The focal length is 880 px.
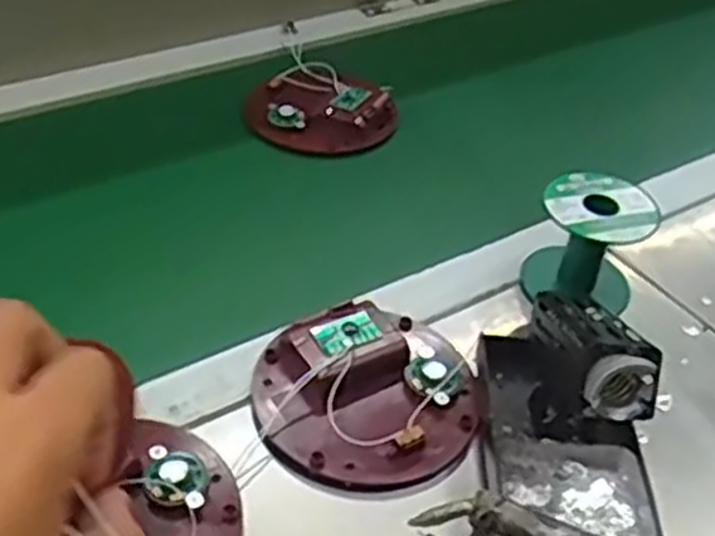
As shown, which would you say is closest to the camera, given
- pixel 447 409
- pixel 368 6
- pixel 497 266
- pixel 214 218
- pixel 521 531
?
pixel 521 531

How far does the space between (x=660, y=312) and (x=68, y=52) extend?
1.046 meters

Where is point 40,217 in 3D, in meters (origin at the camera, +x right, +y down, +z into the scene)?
(-0.227, -0.037, 0.628)

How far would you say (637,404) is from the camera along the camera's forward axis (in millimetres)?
370

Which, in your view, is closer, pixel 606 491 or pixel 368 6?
pixel 606 491

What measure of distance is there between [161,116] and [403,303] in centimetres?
23.6

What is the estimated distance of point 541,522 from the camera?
11.75 inches

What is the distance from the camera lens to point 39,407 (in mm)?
261

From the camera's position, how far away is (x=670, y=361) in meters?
0.535

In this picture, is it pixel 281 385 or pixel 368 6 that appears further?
pixel 368 6

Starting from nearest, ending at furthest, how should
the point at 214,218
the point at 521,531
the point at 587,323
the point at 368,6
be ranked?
the point at 521,531 < the point at 587,323 < the point at 214,218 < the point at 368,6

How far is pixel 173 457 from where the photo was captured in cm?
42.7

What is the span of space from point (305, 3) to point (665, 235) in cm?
87.0

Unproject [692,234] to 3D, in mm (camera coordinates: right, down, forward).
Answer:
(232, -23, 614)

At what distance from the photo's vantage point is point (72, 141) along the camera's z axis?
0.627m

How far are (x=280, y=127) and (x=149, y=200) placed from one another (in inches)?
4.61

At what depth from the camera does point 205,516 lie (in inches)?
16.49

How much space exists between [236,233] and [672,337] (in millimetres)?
311

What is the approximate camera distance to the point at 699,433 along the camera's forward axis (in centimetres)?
49.7

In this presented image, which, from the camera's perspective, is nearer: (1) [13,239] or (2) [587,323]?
(2) [587,323]

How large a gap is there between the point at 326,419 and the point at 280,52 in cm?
42.0

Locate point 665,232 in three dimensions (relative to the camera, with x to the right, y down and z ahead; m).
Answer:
(0.216, -0.025, 0.621)

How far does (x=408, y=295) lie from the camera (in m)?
0.562
